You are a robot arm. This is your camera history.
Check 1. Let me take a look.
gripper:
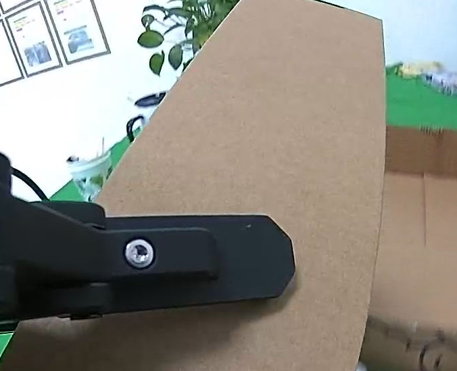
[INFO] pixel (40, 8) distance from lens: 156.6 centimeters
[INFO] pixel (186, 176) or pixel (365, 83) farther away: pixel (365, 83)
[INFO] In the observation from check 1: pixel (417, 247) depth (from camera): 41.8 centimeters
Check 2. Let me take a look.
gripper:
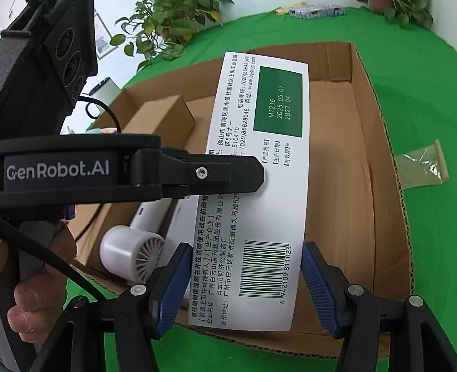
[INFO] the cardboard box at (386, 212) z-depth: 14.6 centimeters
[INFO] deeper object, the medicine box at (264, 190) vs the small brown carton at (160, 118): the small brown carton
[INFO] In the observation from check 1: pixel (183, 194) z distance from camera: 12.1 centimeters
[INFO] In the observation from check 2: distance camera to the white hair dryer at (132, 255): 19.3 centimeters
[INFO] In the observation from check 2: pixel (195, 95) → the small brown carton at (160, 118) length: 14.2 centimeters
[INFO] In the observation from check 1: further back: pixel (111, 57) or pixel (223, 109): pixel (111, 57)
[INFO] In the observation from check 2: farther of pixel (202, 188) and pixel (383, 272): pixel (383, 272)
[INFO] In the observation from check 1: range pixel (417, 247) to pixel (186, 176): 36.9 centimeters
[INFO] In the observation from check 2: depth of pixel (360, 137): 24.2 centimeters
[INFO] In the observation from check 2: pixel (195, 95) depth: 41.3 centimeters
